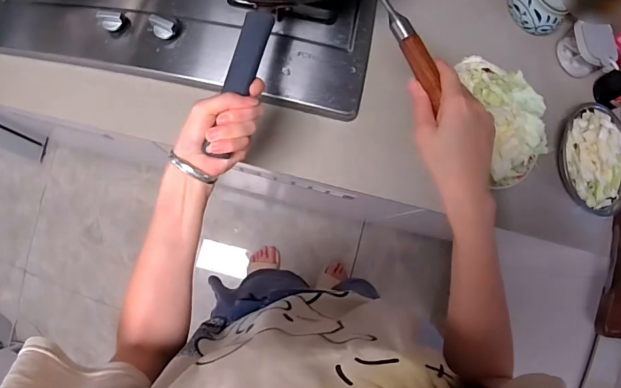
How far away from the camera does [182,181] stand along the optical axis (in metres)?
0.406

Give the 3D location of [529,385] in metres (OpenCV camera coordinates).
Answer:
(0.188, 0.158, 0.287)

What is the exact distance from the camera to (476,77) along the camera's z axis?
546 mm

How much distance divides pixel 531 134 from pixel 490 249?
1.052 ft

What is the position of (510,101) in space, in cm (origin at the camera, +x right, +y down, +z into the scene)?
(28.3, -12.2, 52.5)

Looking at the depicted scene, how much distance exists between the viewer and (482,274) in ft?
1.137

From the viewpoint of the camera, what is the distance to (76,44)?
2.498 ft

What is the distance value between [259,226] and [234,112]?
1.097 m

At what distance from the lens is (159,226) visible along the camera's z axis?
404 millimetres

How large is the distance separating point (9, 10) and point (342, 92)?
0.645 metres

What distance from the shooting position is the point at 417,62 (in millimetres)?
369

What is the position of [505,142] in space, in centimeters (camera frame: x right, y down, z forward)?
(27.9, -6.9, 54.4)

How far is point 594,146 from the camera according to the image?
560 mm

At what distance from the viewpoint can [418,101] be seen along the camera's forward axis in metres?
0.366

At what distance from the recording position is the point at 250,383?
0.246 meters
